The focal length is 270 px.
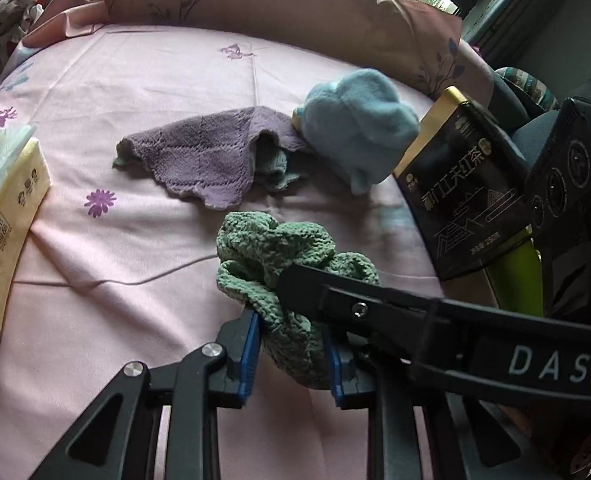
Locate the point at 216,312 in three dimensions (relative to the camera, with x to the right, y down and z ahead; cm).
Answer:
(-4.5, 4.1, 14.1)

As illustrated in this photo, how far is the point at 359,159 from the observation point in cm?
19.1

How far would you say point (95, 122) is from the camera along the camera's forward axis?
0.538ft

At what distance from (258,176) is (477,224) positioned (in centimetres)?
17.8

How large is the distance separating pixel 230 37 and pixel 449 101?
1.103 feet

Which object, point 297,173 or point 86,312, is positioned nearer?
point 86,312

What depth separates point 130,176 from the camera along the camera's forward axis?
0.523 ft

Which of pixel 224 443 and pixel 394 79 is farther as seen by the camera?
pixel 394 79

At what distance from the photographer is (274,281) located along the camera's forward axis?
10.7 centimetres

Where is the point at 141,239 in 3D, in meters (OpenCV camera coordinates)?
(-0.095, 0.000, 0.143)

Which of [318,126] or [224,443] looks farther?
[318,126]

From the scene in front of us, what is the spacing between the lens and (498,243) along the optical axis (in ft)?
0.519

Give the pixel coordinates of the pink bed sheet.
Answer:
[124,340]

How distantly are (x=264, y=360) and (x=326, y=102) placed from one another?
178mm

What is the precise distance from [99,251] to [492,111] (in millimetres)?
936

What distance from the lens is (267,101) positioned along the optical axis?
0.828ft

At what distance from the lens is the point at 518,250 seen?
20.7 centimetres

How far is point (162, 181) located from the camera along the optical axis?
0.165 m
